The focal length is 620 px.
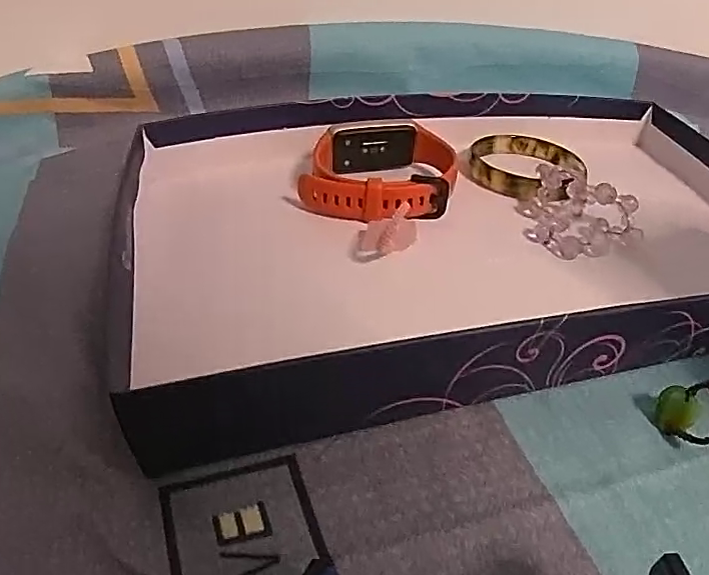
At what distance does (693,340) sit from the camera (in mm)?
190

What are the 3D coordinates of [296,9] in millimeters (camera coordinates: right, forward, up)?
(-46, 384, 187)

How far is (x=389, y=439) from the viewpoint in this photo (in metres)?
0.170

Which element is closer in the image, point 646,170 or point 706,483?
point 706,483

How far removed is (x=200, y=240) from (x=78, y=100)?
0.629 feet

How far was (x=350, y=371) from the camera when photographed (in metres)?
0.157

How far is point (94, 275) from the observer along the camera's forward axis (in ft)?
0.766

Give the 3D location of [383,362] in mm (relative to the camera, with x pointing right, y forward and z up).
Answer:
(7, 157, -19)

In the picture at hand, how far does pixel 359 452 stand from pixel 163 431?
54 mm

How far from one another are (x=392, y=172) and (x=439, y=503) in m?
0.185

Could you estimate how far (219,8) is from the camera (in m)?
0.371

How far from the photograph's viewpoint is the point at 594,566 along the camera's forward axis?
0.135 m

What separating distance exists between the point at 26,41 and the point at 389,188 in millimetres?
283

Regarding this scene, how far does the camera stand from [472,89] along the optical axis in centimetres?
41.9

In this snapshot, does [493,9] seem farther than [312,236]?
Yes

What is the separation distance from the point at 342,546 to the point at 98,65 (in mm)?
338

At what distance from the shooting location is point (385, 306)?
216 millimetres

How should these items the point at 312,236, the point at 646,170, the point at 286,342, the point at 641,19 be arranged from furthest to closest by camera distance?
the point at 641,19 > the point at 646,170 > the point at 312,236 > the point at 286,342

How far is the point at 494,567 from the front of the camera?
136mm

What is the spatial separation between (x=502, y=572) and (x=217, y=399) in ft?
0.270

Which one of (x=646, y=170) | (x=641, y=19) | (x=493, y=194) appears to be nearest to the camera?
(x=493, y=194)

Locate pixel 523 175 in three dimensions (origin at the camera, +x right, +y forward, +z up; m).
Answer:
(0.084, 0.305, 0.059)

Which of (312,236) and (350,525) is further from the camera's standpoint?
(312,236)
